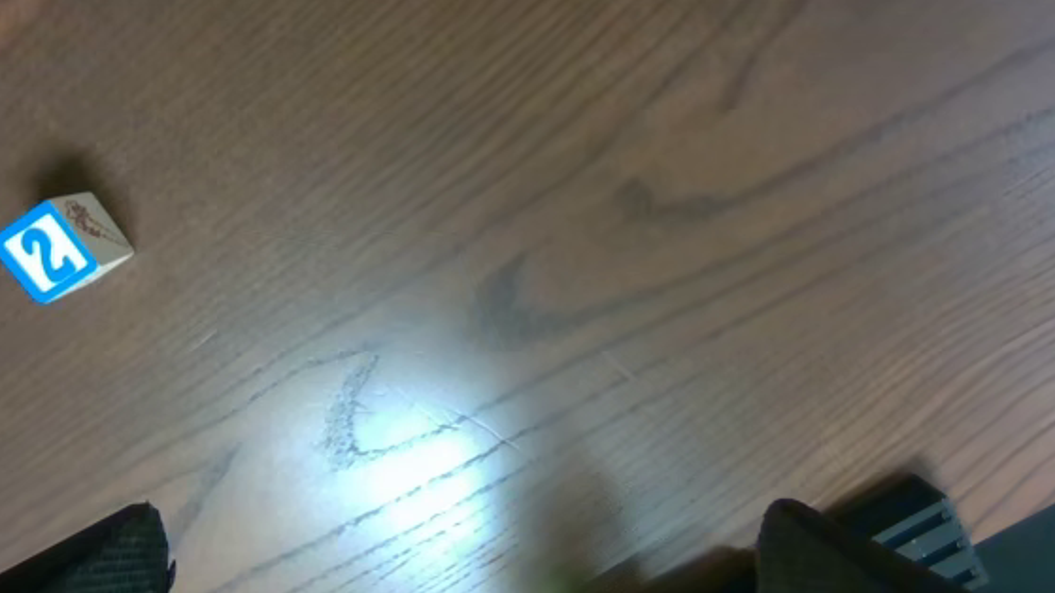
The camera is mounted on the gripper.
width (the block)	4.1 centimeters
